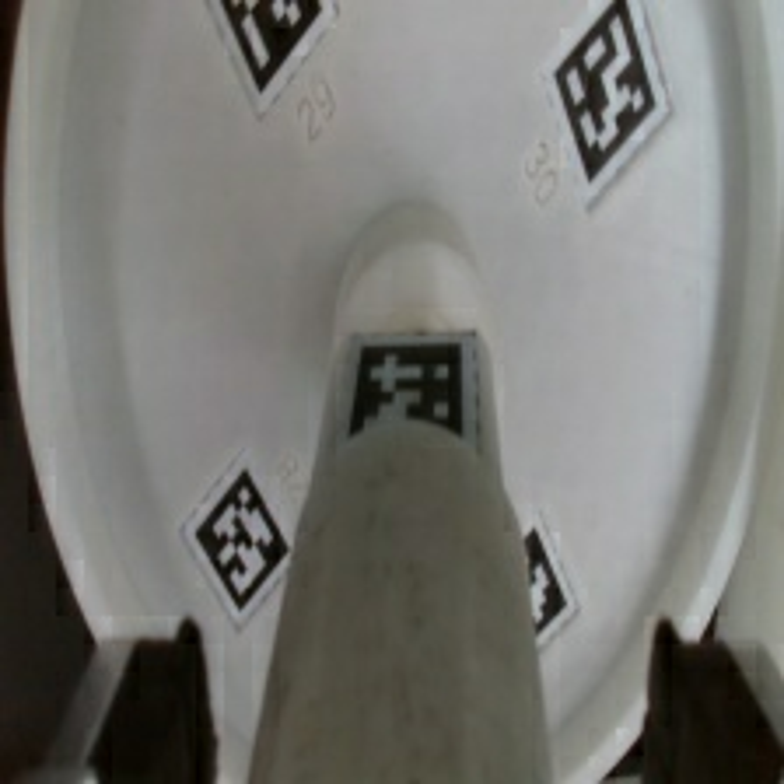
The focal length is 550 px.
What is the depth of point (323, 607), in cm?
7.8
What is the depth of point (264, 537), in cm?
17.4
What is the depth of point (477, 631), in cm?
7.4
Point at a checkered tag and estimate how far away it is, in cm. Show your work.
Location: (607, 92)
Edge pixels: (561, 114), (660, 81)
Size in the image = √((660 - 561)² + (114 - 81)²) = 104 px
Physical size ≈ 2.7 cm
Depth = focal length · physical size / size in the image = 550 · 2.7 / 104 = 14.3 cm
